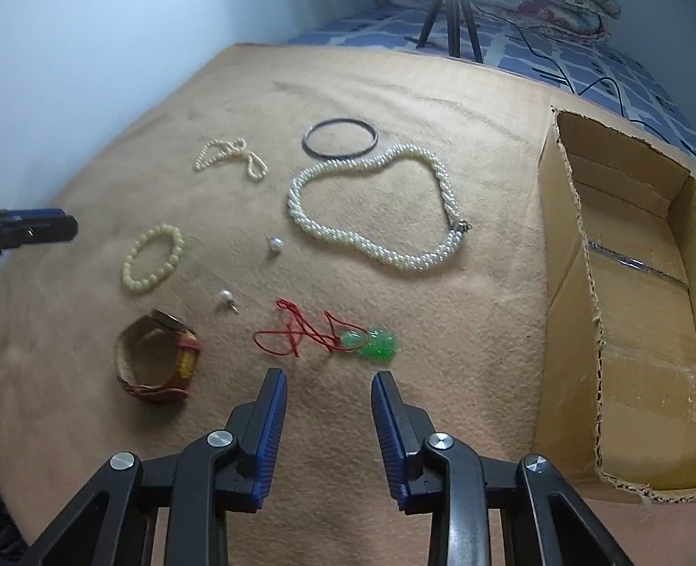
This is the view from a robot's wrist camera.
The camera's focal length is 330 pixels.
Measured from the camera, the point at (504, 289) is 19 cm away.
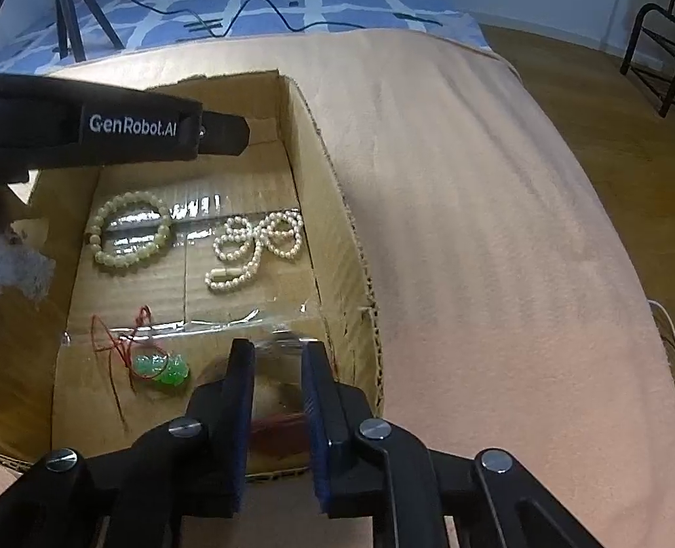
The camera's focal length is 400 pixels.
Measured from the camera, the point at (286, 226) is 26 cm away.
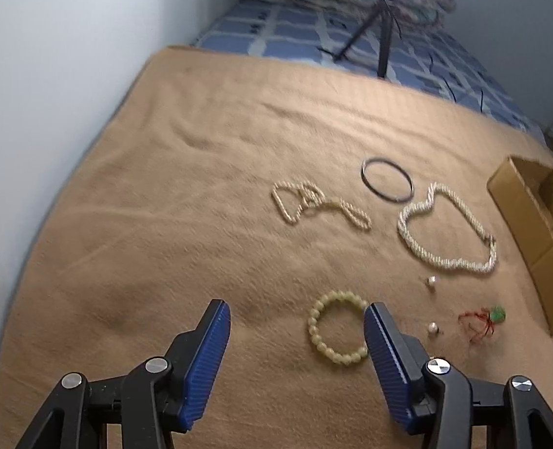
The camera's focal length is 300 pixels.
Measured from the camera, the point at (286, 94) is 43 cm away.
